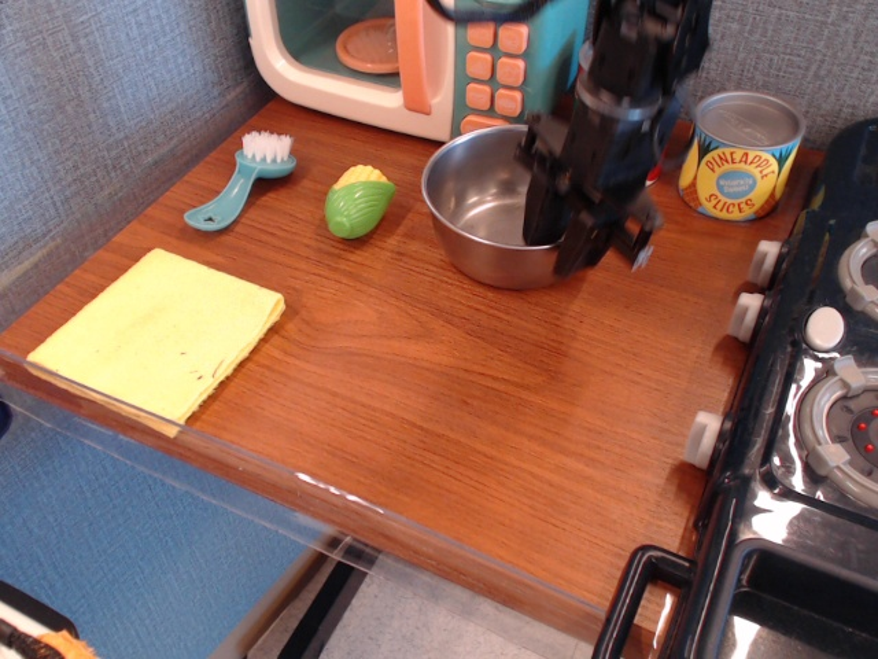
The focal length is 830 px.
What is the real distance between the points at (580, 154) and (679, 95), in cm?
5.4
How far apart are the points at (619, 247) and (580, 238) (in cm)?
2.1
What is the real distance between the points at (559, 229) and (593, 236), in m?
0.057
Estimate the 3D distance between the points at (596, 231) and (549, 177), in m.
0.042
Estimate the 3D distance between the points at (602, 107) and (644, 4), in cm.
4.9
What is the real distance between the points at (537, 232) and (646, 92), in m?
0.110
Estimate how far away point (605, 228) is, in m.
0.427
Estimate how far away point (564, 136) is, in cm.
43.9
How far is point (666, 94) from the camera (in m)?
0.400
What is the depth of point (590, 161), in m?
0.411
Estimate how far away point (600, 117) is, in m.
0.396
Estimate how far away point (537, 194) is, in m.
0.450
